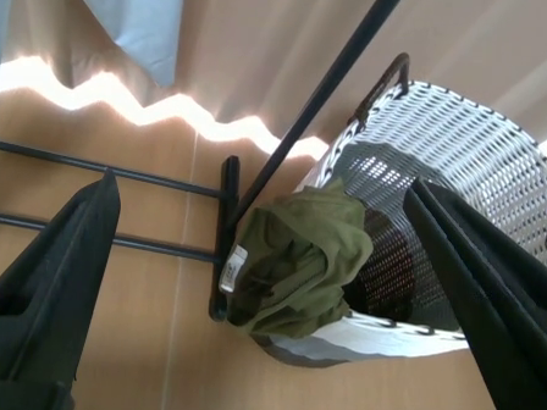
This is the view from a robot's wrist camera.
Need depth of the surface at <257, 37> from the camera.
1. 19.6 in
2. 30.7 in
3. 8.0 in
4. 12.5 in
2. 30.7 in
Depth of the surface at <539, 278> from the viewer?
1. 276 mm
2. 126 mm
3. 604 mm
2. 126 mm
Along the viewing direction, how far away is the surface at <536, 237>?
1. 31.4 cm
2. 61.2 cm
2. 61.2 cm
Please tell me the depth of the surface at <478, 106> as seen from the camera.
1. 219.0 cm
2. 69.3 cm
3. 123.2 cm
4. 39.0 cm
2. 69.3 cm
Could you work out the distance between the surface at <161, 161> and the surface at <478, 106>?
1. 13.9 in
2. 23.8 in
2. 23.8 in
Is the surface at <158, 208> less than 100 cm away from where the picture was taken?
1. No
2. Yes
2. Yes
